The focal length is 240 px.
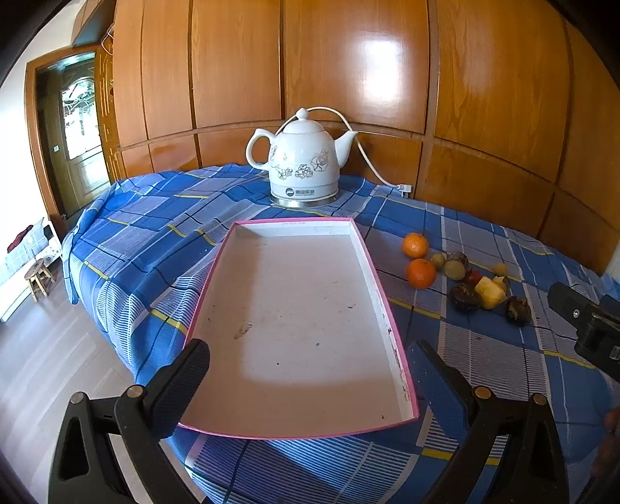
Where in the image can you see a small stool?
(35,276)

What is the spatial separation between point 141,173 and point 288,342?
1300 millimetres

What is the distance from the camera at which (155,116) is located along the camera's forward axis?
719mm

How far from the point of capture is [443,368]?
77 mm

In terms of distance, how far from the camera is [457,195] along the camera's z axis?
49.4 centimetres

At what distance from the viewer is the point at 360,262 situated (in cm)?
31.3

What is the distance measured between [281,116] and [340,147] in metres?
0.270

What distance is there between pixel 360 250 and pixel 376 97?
41.7 centimetres

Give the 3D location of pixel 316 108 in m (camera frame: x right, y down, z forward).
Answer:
(0.020, -0.418, 0.512)

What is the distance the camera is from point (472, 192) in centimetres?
46.9

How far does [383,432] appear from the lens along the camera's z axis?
156mm

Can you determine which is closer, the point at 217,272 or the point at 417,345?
the point at 417,345

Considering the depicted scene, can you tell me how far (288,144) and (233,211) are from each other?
0.171 m

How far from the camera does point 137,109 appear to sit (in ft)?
2.376

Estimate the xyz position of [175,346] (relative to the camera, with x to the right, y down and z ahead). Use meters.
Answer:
(-0.129, 0.074, 0.197)

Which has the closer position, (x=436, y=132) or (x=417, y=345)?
(x=417, y=345)

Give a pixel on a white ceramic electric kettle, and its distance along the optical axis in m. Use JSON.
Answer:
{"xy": [302, 163], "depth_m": 0.414}

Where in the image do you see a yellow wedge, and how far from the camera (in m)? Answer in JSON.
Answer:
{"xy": [489, 293], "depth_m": 0.248}

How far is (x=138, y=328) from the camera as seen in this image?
22.9cm

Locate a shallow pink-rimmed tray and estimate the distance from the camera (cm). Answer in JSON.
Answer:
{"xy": [388, 310], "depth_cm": 21.8}

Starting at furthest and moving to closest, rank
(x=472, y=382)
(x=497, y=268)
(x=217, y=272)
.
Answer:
(x=497, y=268), (x=217, y=272), (x=472, y=382)
